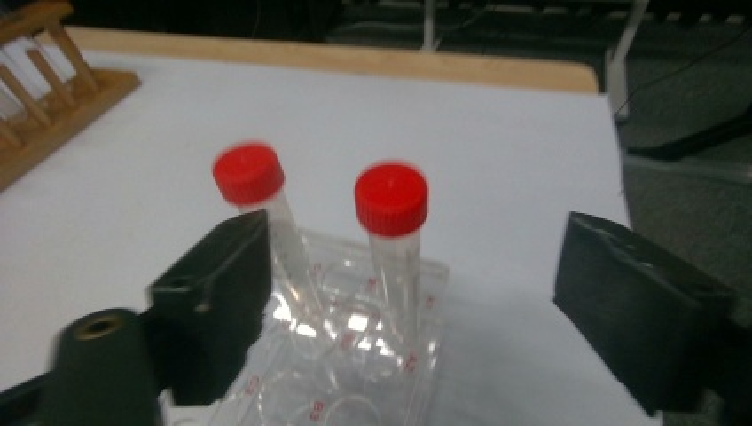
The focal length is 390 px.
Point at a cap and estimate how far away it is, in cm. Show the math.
Pixel: (391, 185)
Endpoints: (391, 162), (391, 235)
Apparent size = 235 - 162 = 73 px
Physical size ≈ 2.1 cm
Depth = focal length * physical size / apparent size = 390 * 2.1 / 73 = 11.2 cm
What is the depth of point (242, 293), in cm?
7.5
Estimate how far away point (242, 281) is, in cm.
7.5
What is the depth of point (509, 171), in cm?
28.8
